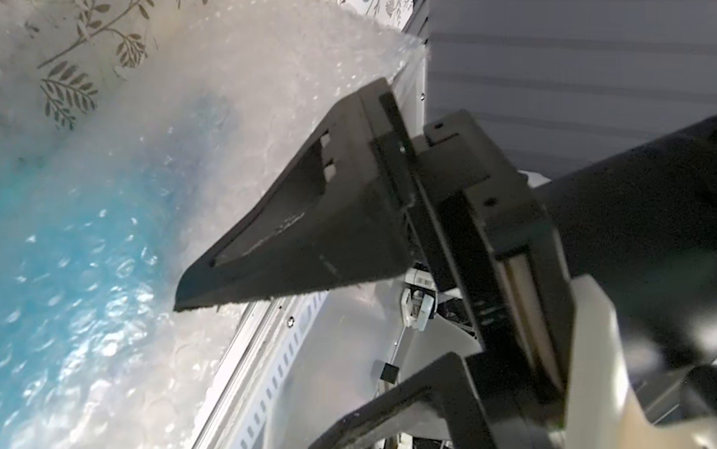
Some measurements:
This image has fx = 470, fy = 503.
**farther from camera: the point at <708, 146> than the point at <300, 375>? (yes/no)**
No

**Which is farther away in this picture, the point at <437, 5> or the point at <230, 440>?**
The point at <437, 5>

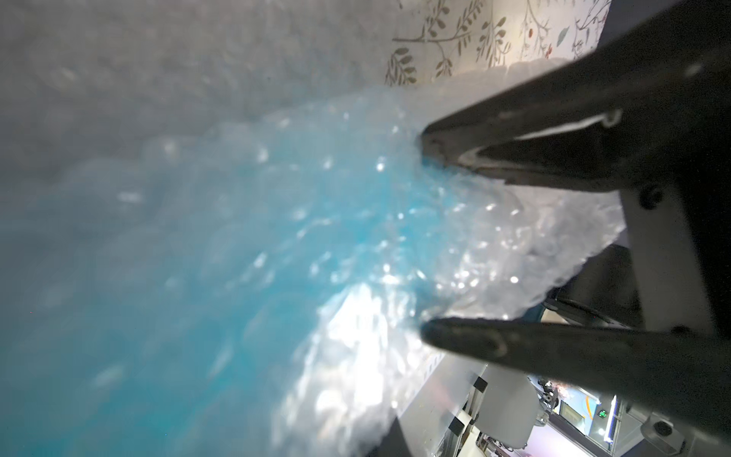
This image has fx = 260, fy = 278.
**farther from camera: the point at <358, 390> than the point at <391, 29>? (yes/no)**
No

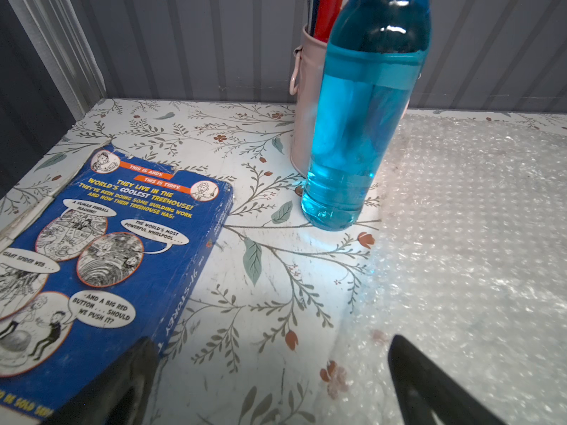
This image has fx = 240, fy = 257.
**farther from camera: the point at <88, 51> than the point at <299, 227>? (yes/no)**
Yes

